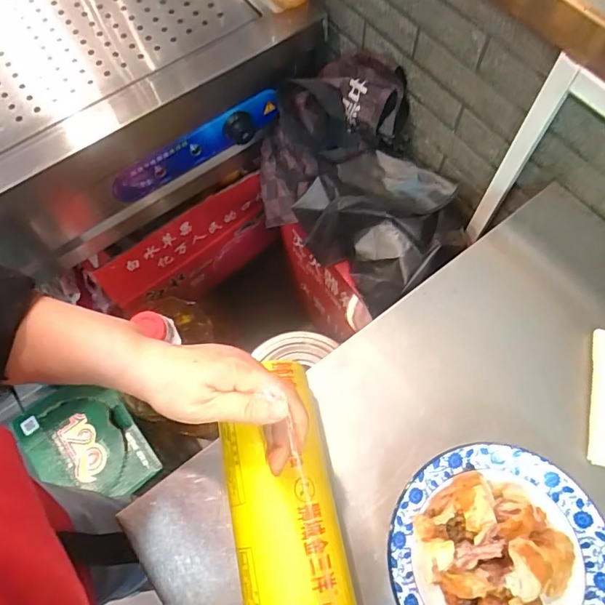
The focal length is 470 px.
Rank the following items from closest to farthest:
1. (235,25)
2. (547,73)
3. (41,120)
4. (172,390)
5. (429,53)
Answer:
(172,390), (547,73), (429,53), (41,120), (235,25)

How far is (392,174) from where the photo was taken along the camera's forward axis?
2.249ft

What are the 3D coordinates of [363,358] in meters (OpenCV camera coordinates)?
(0.062, 0.057, 0.480)

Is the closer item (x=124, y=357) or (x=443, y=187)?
(x=124, y=357)

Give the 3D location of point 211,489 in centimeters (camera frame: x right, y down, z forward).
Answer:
(-8.4, 17.3, 43.6)

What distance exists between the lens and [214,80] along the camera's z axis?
645mm

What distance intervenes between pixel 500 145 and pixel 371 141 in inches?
7.53

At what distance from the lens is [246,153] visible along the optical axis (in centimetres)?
83.7

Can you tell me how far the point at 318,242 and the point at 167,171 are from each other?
271mm

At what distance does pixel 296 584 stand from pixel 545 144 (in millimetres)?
495

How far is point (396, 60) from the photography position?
628 millimetres

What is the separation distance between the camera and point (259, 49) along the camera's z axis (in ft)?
2.09

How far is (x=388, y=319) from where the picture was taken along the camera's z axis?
487 mm

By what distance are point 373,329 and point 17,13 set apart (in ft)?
2.37

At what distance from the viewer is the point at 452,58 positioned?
0.55 meters

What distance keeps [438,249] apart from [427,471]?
0.32 m

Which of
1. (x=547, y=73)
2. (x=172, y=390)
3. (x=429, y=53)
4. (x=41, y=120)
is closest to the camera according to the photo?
(x=172, y=390)

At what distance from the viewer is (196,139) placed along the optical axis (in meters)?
0.73

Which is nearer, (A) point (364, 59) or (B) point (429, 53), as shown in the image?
(B) point (429, 53)

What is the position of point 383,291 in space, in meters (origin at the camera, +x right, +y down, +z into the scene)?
(0.116, -0.016, 0.677)

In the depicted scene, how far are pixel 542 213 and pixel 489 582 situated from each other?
0.36 m

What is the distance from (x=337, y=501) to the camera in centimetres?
43.4

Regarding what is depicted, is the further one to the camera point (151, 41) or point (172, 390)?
point (151, 41)
